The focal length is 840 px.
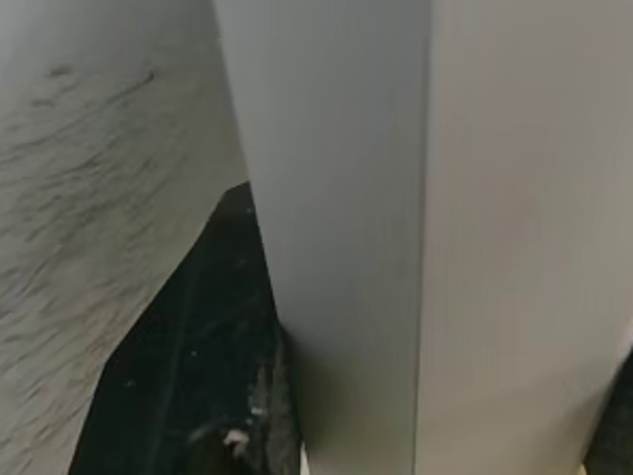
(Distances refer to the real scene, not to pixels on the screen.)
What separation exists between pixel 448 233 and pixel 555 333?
0.045 feet

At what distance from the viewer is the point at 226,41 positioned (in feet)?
0.174

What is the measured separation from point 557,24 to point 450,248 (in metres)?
0.017

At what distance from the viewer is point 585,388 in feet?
0.224

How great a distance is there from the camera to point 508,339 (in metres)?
0.063

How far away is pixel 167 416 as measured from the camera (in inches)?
2.45

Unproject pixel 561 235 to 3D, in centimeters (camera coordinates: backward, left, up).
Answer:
(-5.5, -1.6, 0.0)

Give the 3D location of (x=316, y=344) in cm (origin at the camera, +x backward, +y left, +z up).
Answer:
(-6.8, 0.0, -0.8)

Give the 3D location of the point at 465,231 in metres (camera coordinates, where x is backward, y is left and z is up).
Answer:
(-0.055, -0.010, 0.001)

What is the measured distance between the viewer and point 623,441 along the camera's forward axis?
70mm

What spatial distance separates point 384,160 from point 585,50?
0.54 inches

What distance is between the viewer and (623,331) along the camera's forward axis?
63mm

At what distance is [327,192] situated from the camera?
0.183ft

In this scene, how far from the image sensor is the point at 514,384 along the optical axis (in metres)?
0.067

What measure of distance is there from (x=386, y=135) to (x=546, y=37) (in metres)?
0.011

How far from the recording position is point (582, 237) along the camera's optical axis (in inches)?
2.19

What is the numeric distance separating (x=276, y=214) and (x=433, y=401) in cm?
2.1
